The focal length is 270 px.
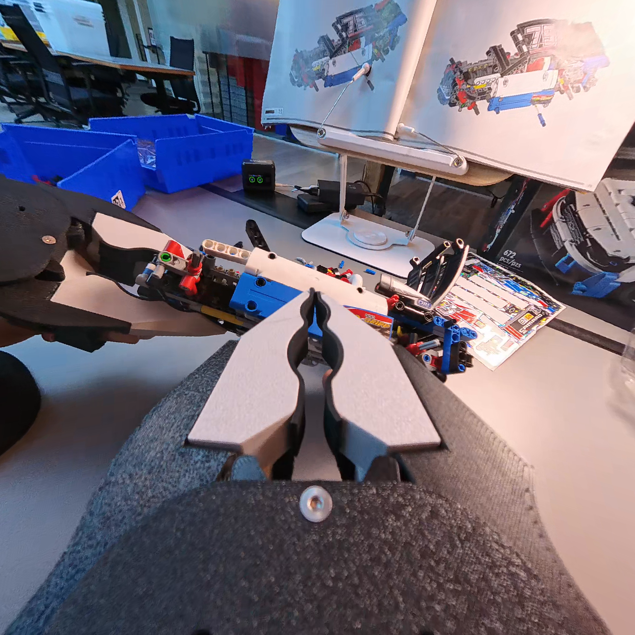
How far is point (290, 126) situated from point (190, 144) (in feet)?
0.888

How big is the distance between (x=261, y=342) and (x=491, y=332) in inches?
13.29

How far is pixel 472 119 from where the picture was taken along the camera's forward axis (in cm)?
32.2

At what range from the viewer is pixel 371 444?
0.067m

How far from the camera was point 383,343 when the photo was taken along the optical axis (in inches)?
3.76

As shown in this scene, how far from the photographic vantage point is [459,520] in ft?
0.156

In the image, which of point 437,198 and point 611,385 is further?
point 437,198

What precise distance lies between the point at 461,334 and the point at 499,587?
0.591 ft

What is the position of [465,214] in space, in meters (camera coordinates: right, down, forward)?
(1.502, -1.046, 2.697)

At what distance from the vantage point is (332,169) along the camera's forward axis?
3.393 m

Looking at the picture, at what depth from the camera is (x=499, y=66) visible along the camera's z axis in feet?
0.998

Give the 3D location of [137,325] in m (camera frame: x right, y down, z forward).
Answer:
(-0.116, 0.005, 0.171)

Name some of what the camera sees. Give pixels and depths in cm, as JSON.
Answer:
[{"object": "car", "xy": [268, 292], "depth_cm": 15.8}, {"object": "sticker sheet", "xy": [498, 319], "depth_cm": 34.8}, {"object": "instruction booklet", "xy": [446, 68], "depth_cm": 32.0}]

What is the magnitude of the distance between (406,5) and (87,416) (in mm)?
540

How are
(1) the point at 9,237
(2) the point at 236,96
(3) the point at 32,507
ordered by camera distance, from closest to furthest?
(1) the point at 9,237 → (3) the point at 32,507 → (2) the point at 236,96

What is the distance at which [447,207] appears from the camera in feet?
9.089

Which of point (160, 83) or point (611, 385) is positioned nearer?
point (611, 385)

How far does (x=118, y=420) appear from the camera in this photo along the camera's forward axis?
8.76 inches
